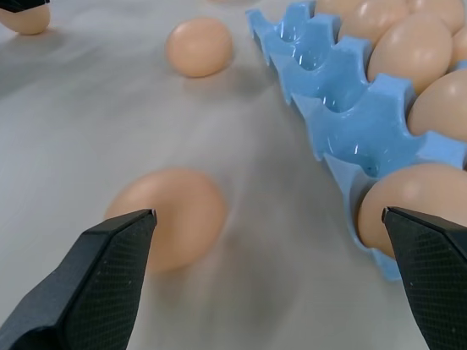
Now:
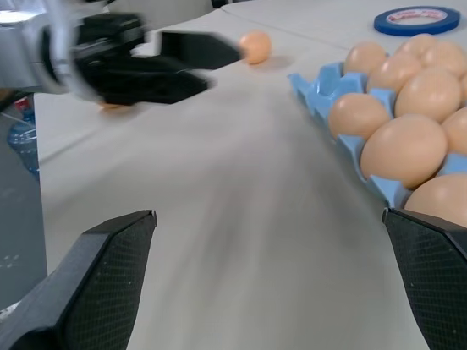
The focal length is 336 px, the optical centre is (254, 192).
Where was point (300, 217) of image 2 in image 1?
[233, 200]
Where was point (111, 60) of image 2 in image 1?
out of view
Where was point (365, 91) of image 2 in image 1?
[336, 39]
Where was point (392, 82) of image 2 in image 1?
[369, 29]
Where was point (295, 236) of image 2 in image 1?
[222, 226]
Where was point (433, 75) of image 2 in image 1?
[422, 25]
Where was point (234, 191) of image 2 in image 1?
[157, 158]
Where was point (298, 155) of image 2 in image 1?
[244, 116]
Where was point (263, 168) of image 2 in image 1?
[198, 129]
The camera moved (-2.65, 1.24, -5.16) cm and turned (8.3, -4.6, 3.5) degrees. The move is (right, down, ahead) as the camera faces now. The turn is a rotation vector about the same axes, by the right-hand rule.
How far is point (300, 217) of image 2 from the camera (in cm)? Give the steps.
Same point in image 1: (233, 200)
Lens distortion: small
Without the rotation = (233, 200) rotated by (-8.3, 4.6, -3.5) degrees = (262, 250)
Disparity in x = 262 - 300 = -38 px
Pixels from centre = 262 - 254 = 8 px
Depth = (focal length × move right - pixels from centre × move ahead) / disparity = (336 × (-2.65) - 8 × (-5.16)) / (-38) = (-890.4 - (-41.28)) / (-38) = -849.12 / (-38) = 22.3 cm
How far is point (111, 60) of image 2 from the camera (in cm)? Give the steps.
Same point in image 1: out of view, so can't triangulate
Depth by eye ≈ 22.2 cm
